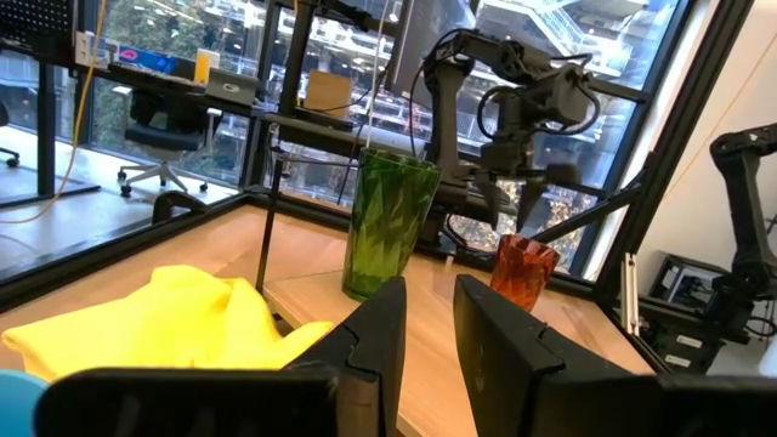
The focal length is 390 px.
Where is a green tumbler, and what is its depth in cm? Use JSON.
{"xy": [397, 182], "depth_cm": 39.8}
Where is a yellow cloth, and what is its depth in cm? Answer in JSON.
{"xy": [192, 322], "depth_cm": 32.9}
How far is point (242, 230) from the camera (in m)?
0.62
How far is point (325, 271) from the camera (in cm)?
55.1
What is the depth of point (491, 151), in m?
0.58
